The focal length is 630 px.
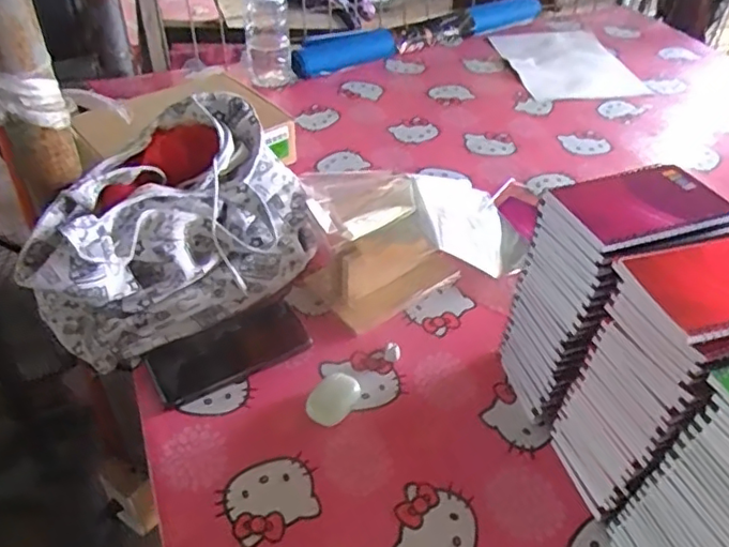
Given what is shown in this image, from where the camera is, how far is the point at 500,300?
74.1 cm

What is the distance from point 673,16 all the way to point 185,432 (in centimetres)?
153.0

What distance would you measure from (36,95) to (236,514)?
1.391 feet

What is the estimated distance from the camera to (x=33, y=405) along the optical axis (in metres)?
1.52

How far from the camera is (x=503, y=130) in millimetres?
1036

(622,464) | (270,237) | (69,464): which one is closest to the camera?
(622,464)

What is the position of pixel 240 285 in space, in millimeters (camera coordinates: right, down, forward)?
(-140, 13, 710)

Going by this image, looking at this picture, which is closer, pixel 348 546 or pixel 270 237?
pixel 348 546

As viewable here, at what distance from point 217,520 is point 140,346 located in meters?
0.22

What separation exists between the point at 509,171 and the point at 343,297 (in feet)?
1.29

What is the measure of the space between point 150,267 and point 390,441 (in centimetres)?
30.5

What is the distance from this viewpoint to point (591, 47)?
1.28 m

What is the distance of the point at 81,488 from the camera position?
1.35 metres

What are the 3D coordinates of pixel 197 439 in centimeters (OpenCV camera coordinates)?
(-15.9, 15.8, 60.2)

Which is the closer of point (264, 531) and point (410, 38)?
point (264, 531)

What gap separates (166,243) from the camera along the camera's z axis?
661mm

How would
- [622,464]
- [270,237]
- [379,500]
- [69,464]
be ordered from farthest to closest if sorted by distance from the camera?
1. [69,464]
2. [270,237]
3. [379,500]
4. [622,464]

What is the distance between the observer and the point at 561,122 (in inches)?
42.10

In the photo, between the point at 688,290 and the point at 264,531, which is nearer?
the point at 688,290

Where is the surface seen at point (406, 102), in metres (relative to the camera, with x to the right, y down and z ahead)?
(0.073, -0.302, 1.117)

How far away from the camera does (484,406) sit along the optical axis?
0.64 metres

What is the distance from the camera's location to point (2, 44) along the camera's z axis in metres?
0.55

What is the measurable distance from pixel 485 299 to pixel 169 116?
0.42 metres
